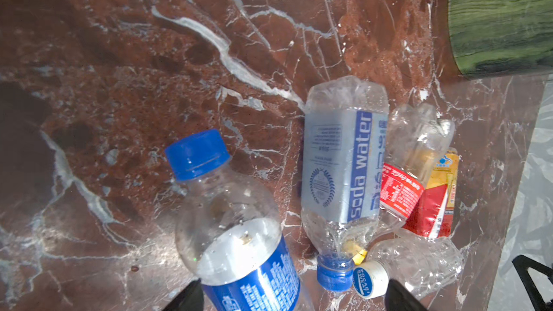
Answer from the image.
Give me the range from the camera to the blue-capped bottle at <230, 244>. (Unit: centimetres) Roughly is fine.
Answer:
11 cm.
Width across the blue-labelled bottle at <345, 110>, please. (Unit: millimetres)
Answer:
63 mm.
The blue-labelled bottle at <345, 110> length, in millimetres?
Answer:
161 mm.
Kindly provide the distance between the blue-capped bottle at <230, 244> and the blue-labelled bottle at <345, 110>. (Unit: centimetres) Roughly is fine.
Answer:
11 cm.
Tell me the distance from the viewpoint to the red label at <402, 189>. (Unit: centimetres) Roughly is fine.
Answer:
20 cm.
